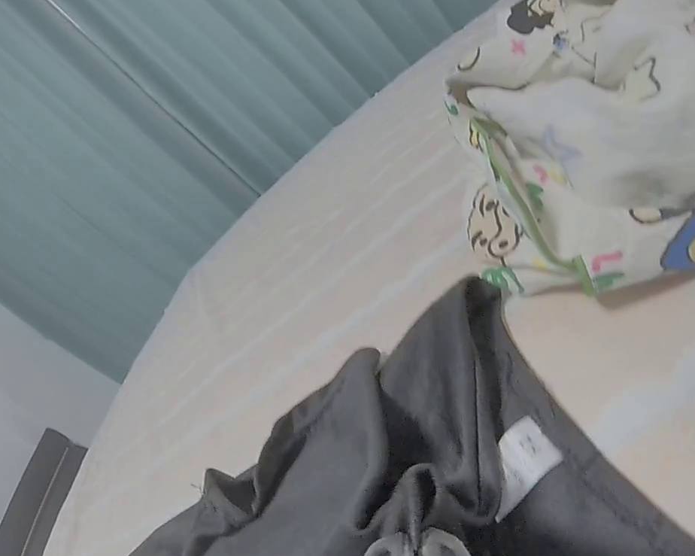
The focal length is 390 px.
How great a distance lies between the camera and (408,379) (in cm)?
15.3

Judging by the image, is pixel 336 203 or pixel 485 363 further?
pixel 336 203

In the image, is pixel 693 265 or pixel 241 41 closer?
pixel 693 265

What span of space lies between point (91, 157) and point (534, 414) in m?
2.024

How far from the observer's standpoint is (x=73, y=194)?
169.8 cm

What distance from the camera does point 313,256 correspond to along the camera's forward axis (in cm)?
42.0

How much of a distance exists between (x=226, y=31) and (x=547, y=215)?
1596 mm

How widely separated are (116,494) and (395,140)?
1.928 ft

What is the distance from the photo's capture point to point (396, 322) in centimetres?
22.6

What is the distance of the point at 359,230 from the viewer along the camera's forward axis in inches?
14.84

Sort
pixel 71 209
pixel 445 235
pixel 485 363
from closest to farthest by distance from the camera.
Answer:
pixel 485 363
pixel 445 235
pixel 71 209

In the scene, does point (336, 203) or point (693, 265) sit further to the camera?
point (336, 203)

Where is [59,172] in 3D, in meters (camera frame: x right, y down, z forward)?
(-1.361, -0.527, 1.639)

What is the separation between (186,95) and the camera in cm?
146.5

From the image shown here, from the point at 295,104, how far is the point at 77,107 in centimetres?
97.1

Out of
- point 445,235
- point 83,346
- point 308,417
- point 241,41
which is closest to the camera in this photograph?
point 308,417

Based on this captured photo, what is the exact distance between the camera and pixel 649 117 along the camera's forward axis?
0.097 m

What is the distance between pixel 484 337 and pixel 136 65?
176.5cm

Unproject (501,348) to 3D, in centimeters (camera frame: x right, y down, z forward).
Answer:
(6.3, 2.8, 15.0)

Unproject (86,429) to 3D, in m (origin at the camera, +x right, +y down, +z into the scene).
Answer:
(-1.576, 0.833, 1.996)

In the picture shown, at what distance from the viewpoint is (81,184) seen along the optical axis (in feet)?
5.504

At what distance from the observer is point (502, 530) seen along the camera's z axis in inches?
3.85

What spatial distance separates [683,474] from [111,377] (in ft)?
9.417
